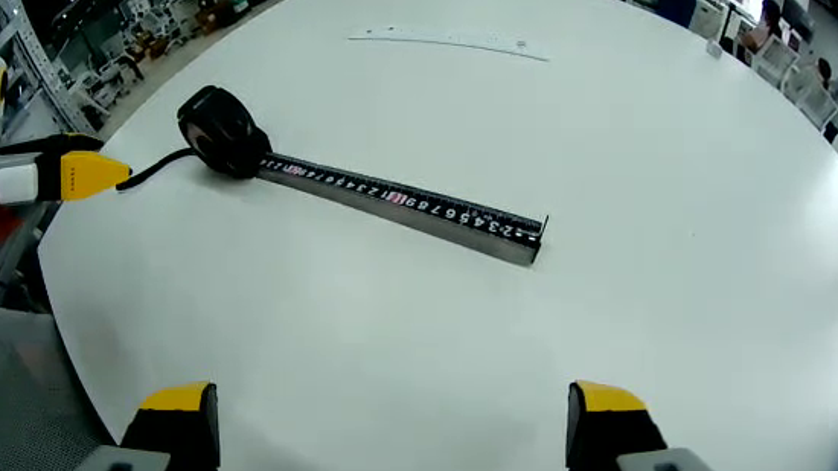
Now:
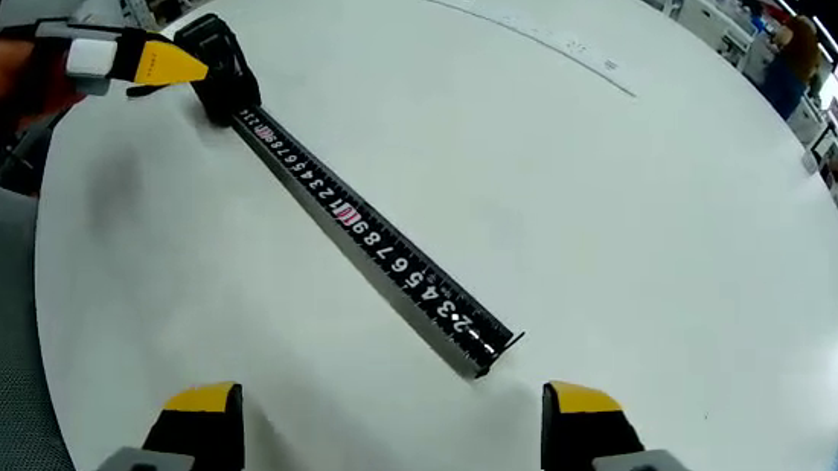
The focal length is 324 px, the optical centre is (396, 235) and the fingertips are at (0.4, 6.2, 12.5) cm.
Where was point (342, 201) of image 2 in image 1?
[387, 192]
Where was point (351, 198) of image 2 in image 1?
[393, 188]
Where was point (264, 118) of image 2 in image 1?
[284, 160]
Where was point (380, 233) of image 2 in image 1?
[428, 201]
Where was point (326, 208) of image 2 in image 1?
[380, 199]
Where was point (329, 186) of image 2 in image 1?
[372, 186]
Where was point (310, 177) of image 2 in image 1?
[353, 186]
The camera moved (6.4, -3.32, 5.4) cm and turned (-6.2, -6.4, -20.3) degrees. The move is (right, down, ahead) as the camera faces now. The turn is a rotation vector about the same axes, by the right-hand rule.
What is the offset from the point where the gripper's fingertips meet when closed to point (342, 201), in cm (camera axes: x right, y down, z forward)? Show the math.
Match in image 1: (387, 192)
Lens distortion: small
Without the rotation = (387, 192) rotated by (6.2, 6.4, 20.3) degrees = (445, 162)
Disparity in x = 445 - 342 = 103 px
Pixels from centre = 445 - 396 = 49 px
Depth = (focal length * move right - pixels from centre * move ahead) / disparity = (324 * 6.4 - 49 * 5.4) / 103 = (2073.6 - 264.6) / 103 = 1809 / 103 = 17.6 cm
Right of the camera = (x - centre x) * depth / focal length = (342 - 396) * 17.6 / 324 = -2.9 cm
Down from the camera = (y - centre y) * depth / focal length = (201 - 235) * 17.6 / 324 = -1.8 cm
From the fingertips = (right, down, depth) - fingertips = (-2.9, -1.8, 17.6) - (0.4, 6.2, 12.5) = (-3.3, -8.0, 5.1) cm
Would closing now pinch that exact spot? no
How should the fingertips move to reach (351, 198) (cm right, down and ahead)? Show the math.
Match in image 1: (393, 188)
Lens distortion: small
Without the rotation = (393, 188) rotated by (6.2, 6.4, 20.3) degrees = (452, 160)
Disparity in x = 452 - 351 = 101 px
Pixels from centre = 452 - 396 = 56 px
Depth = (focal length * move right - pixels from centre * move ahead) / disparity = (324 * 6.4 - 56 * 5.4) / 101 = (2073.6 - 302.4) / 101 = 1771.2 / 101 = 17.5 cm
Right of the camera = (x - centre x) * depth / focal length = (351 - 396) * 17.5 / 324 = -2.4 cm
Down from the camera = (y - centre y) * depth / focal length = (198 - 235) * 17.5 / 324 = -2.0 cm
From the fingertips = (right, down, depth) - fingertips = (-2.4, -2.0, 17.5) - (0.4, 6.2, 12.5) = (-2.8, -8.2, 5.0) cm
Would closing now pinch that exact spot? no
